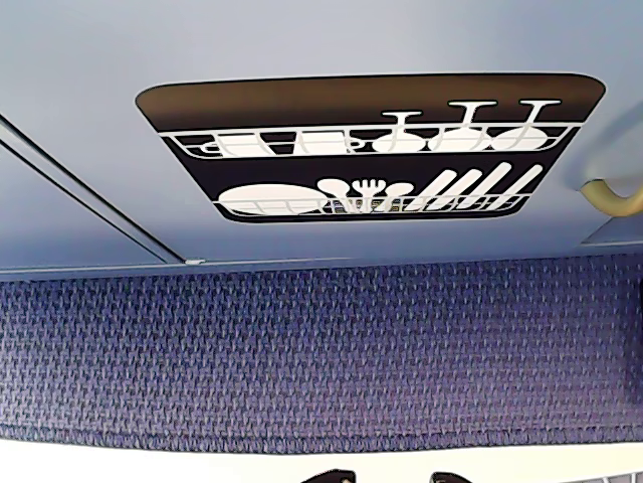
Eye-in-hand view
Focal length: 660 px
Query: Tell me how far into the scene pixel (360,83) sits, measured from the camera. [inches]
Result: 10.4
Query: distance from camera to pixel (574,415)? [inches]
Result: 21.2
Query: Guess how far pixel (92,364) is from the lens. [inches]
Result: 21.5
Query: How far off is pixel (185,350) from whoever took this picture? [inches]
Result: 21.3
Query: In this photo, does pixel (203,383) lie less than 9 inches from the point the shot was taken from? Answer yes or no.
Result: no
Query: Does pixel (486,434) sit beyond the 40 inches mark from the camera? Answer yes or no.
Result: no
